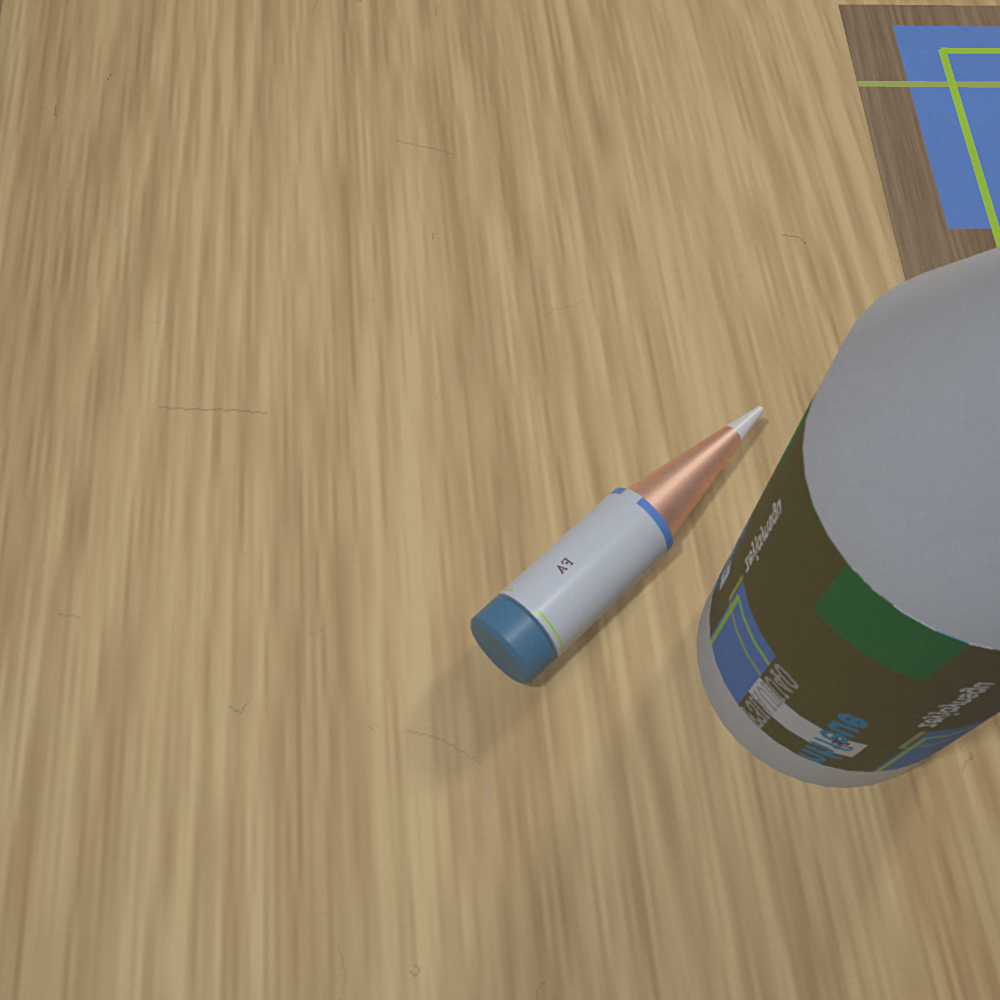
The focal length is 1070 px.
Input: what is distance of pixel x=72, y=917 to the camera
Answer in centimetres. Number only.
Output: 21.3
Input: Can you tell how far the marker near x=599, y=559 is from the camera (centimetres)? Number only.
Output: 23.1
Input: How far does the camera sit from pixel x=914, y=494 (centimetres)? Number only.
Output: 14.0
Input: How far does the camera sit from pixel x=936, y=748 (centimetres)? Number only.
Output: 20.5
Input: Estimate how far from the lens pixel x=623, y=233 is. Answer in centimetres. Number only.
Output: 29.7
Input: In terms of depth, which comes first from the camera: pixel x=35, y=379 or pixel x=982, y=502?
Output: pixel x=982, y=502
